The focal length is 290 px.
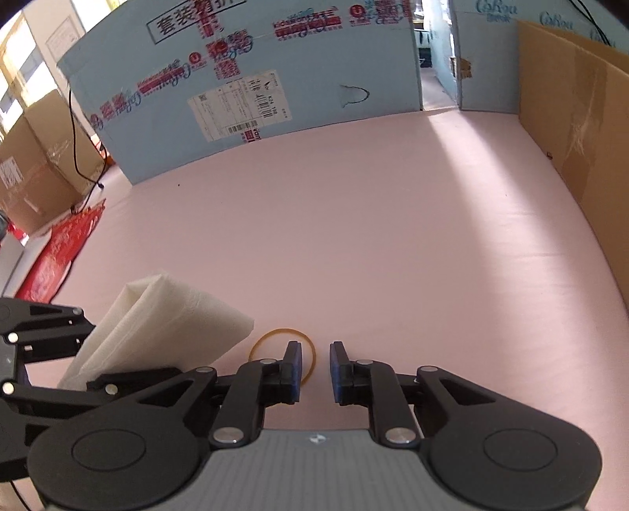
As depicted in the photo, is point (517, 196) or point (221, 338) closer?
point (221, 338)

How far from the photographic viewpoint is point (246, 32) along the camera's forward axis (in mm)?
241

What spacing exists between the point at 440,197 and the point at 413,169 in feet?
0.15

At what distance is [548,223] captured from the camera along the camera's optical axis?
180 millimetres

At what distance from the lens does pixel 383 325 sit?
175 millimetres

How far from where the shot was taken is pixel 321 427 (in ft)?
0.49

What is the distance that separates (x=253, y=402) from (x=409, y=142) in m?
0.30

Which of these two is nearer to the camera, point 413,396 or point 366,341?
point 413,396

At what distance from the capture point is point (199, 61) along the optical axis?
0.876ft

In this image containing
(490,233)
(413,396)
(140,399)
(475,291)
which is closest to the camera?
(140,399)

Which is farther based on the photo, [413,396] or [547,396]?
[547,396]

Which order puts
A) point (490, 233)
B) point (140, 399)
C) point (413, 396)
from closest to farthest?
point (140, 399)
point (413, 396)
point (490, 233)

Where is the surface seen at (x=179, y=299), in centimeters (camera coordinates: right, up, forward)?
(-6.2, -0.9, 12.4)

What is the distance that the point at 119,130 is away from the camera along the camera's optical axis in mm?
331

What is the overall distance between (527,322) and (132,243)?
1.301 feet

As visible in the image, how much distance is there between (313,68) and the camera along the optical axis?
28.1 centimetres

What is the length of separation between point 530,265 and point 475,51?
26.9 centimetres

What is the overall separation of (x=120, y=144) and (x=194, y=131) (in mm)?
138

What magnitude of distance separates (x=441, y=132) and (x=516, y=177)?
105mm

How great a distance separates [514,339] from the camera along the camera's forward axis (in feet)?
0.47

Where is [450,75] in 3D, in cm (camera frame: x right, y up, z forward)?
(17.8, 26.9, 28.9)

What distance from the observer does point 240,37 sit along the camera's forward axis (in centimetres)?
24.6

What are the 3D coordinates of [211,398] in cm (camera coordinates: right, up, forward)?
(-3.2, -3.7, 8.1)
